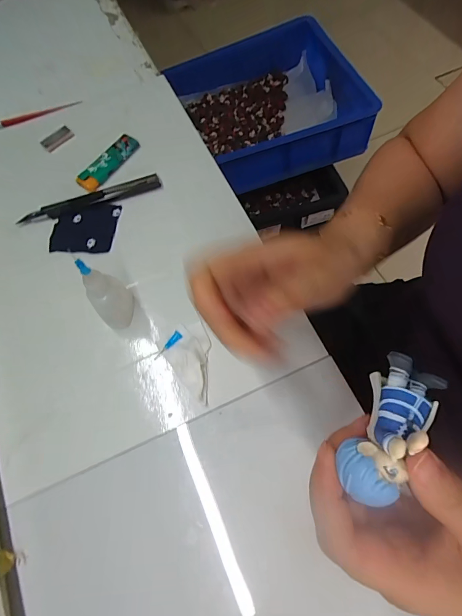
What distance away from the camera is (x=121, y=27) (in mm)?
481

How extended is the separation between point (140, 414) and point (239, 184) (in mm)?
674

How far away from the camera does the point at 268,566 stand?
0.841 feet

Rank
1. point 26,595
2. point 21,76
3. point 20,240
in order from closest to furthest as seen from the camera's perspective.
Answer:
1. point 26,595
2. point 20,240
3. point 21,76

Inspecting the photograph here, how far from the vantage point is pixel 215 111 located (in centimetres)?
99.8

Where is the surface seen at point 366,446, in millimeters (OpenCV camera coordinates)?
(56, 58, 143)

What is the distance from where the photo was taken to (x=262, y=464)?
0.887ft

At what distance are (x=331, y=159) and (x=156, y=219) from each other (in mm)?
654

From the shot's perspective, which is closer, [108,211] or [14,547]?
[14,547]

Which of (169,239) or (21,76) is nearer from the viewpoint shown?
(169,239)

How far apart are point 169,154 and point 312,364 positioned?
27.3 centimetres

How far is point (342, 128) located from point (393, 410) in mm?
795

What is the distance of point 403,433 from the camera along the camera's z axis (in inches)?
5.62

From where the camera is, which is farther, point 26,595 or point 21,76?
point 21,76

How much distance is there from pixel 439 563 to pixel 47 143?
0.469m

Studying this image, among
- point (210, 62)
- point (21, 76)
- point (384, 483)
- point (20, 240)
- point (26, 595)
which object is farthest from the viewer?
point (210, 62)

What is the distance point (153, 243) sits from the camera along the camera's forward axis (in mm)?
349

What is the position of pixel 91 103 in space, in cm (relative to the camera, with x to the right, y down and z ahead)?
(-17.0, -24.8, 42.0)

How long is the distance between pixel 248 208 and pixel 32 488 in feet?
2.758

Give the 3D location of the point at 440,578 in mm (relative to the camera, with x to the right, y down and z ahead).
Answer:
(80, 104, 132)

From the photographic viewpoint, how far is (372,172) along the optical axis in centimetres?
30.9

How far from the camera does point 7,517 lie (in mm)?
248

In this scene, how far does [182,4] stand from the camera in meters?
1.565
